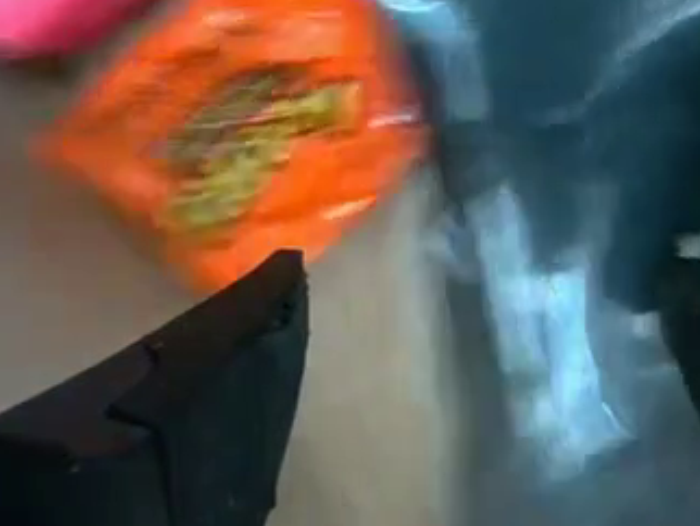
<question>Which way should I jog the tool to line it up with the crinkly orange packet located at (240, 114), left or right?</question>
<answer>left</answer>
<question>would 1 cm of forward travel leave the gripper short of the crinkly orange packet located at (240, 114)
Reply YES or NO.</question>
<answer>YES</answer>
